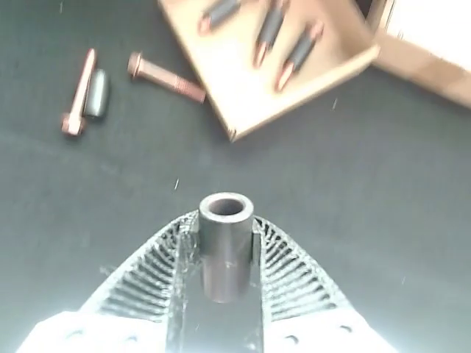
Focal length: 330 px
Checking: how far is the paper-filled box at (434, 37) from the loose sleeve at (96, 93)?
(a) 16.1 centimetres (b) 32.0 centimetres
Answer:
b
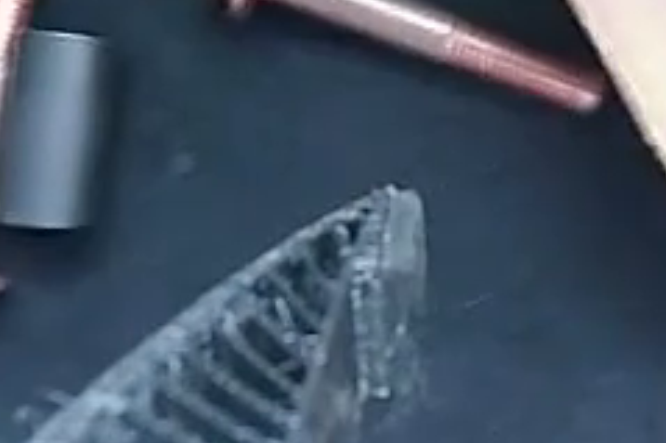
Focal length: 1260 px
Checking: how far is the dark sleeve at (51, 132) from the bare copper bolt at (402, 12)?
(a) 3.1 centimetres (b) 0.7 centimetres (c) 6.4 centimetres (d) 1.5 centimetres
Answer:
c
